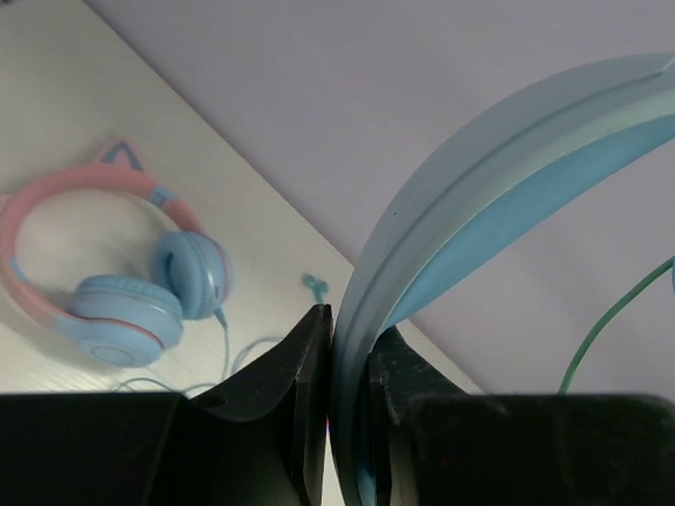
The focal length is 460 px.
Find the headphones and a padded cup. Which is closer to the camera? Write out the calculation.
Headphones: at (122, 319), depth ~ 34.9 cm
Padded cup: at (190, 264), depth ~ 40.7 cm
Compare the depths: 34.9 < 40.7
Answer: headphones
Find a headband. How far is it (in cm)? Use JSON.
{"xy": [114, 170], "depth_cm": 42.7}
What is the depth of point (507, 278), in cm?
65.0
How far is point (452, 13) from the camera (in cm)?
41.9
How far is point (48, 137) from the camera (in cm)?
41.9
